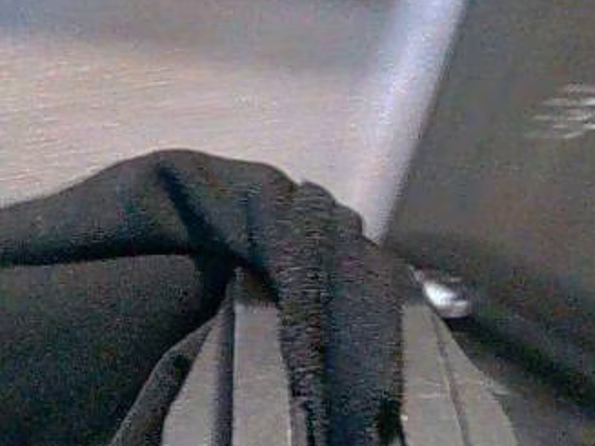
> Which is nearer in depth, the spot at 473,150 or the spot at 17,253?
the spot at 17,253
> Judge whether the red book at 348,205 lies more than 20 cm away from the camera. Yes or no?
I don't see the red book anywhere in the frame.
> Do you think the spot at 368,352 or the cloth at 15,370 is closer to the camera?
the spot at 368,352
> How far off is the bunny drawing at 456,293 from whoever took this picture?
I don't see the bunny drawing anywhere in the frame.
